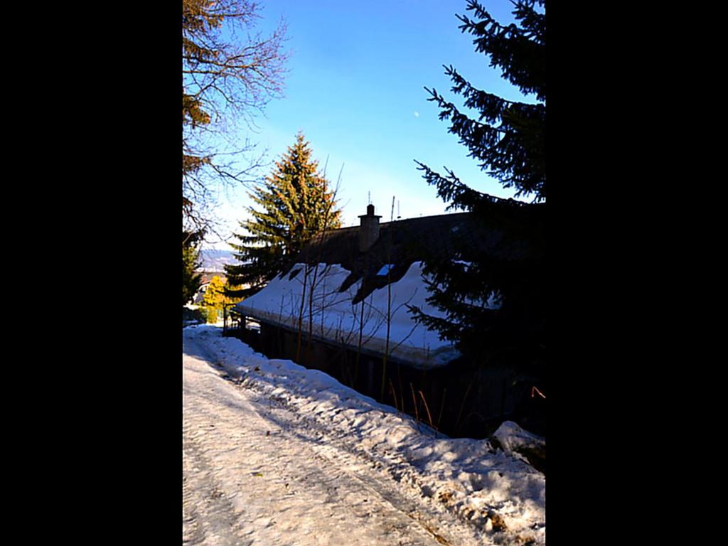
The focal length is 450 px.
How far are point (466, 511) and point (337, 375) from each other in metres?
7.73

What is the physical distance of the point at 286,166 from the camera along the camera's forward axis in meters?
27.5

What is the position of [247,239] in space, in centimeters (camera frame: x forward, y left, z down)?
(2736, 707, -204)

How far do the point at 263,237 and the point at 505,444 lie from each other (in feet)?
76.8

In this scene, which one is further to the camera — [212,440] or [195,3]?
[195,3]

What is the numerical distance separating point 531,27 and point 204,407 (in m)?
7.27

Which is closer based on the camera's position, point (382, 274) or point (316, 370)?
point (316, 370)

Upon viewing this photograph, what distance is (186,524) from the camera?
148 inches

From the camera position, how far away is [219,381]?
992 centimetres

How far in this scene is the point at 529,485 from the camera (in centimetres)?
446

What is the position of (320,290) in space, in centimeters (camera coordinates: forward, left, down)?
(1459, 141, 56)

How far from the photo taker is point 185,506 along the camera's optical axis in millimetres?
4105

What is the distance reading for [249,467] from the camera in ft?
16.5

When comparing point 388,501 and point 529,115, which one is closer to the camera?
point 388,501

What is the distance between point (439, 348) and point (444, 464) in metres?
3.22

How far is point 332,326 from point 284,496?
7449 mm

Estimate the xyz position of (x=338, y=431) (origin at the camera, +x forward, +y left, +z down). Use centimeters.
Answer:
(654, 36, 229)

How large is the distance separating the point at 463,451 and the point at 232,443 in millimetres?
2908

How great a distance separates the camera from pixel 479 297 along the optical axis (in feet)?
19.1

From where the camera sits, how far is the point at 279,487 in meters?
4.55

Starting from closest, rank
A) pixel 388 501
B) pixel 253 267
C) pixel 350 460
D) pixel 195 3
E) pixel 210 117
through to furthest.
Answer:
pixel 388 501
pixel 350 460
pixel 195 3
pixel 210 117
pixel 253 267

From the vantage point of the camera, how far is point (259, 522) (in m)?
3.84

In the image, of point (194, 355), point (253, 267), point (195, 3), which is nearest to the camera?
point (195, 3)
